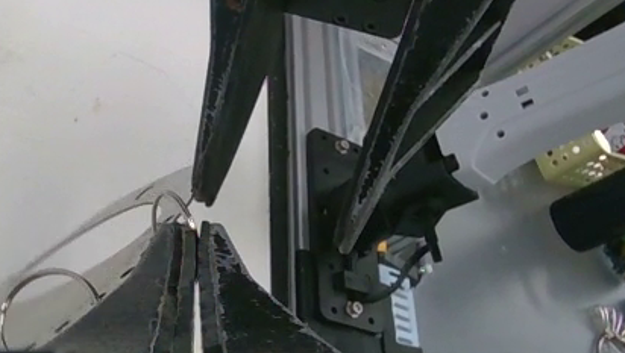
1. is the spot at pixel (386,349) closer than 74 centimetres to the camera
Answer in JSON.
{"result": true}
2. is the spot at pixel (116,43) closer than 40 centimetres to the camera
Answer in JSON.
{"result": false}
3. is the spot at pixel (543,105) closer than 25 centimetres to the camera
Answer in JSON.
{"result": false}
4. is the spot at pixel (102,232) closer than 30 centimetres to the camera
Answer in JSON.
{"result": false}
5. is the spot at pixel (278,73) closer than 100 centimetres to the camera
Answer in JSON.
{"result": true}
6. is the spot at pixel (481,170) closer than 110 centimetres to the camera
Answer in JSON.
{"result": true}
